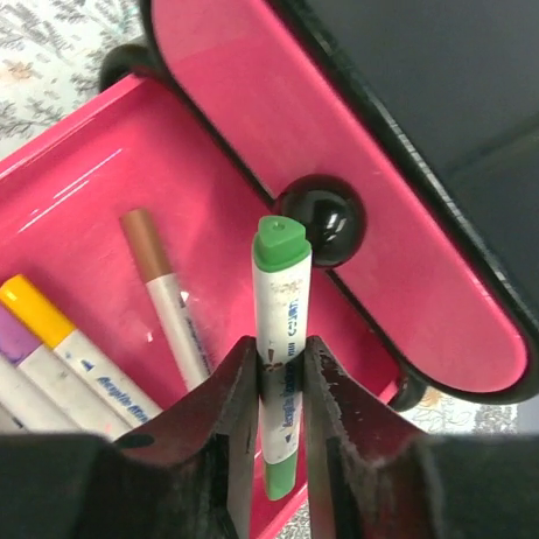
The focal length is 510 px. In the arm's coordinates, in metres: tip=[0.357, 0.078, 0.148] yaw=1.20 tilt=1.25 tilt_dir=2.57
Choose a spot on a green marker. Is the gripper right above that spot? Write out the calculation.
Green marker: pixel (282, 250)
Going straight down, the gripper lands at: (143, 395)
Error right in the image ≈ -0.024 m (measured parallel to the ground, though from here the point appears right of the landing spot)
Error up in the image ≈ 0.011 m
Image right, in the arm's axes = (cos(yaw), sin(yaw)) = (cos(1.20), sin(1.20)) = (0.362, 0.932)
Image up, in the arm's axes = (-sin(yaw), cos(yaw)) = (-0.932, 0.362)
Move = error right × image right + error up × image up = -0.024 × (0.362, 0.932) + 0.011 × (-0.932, 0.362) = (-0.019, -0.018) m
Target = tip + move = (0.357, 0.078) + (-0.019, -0.018) = (0.338, 0.060) m
Length of the move = √((-0.019)² + (-0.018)²) = 0.026 m
Lined up (within 0.02 m)? 0.026 ≥ 0.02, so no
